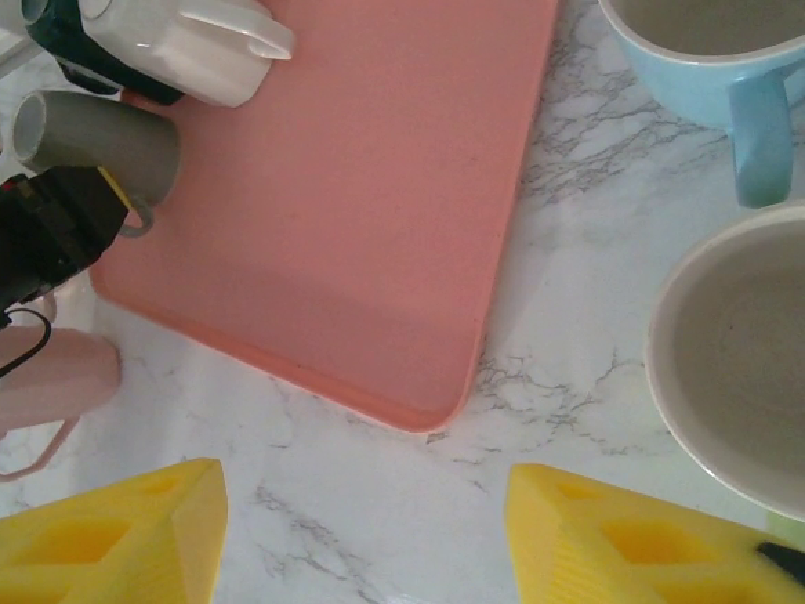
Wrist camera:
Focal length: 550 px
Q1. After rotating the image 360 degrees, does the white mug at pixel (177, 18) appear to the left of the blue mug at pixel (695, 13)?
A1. yes

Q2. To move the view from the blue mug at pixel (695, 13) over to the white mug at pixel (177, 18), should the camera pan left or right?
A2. left

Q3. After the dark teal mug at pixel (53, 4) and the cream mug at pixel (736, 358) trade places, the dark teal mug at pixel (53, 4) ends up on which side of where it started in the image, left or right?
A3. right

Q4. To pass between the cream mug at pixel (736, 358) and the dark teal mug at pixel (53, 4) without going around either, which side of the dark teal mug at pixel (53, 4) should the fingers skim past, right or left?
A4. right

